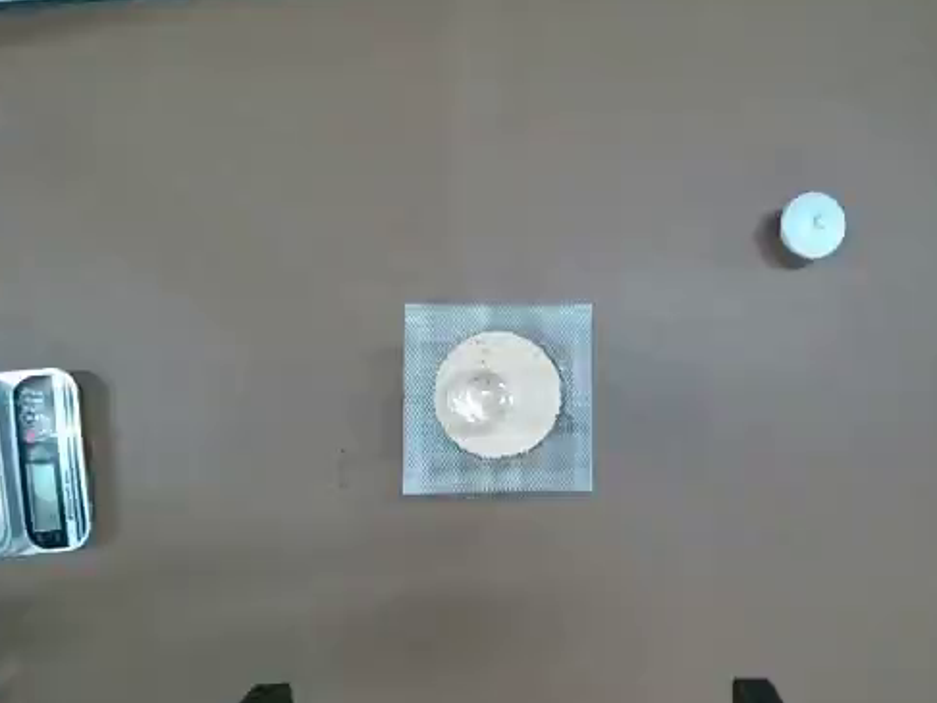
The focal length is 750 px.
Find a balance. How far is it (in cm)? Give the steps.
Pixel: (16, 499)
Endpoints: (3, 372), (18, 556)
Size in the image = √((18 − 3)² + (556 − 372)²) = 185 px
Physical size ≈ 14.9 cm
Depth = focal length × physical size ÷ size in the image = 750 × 14.9 ÷ 185 = 60.4 cm
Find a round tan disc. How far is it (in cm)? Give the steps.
Pixel: (496, 382)
Endpoints: (434, 394), (560, 394)
Size in the image = 560 − 434 = 126 px
Physical size ≈ 8.2 cm
Depth = focal length × physical size ÷ size in the image = 750 × 8.2 ÷ 126 = 48.8 cm
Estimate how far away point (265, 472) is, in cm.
61.9
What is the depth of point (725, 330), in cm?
62.0
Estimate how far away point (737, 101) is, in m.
0.617
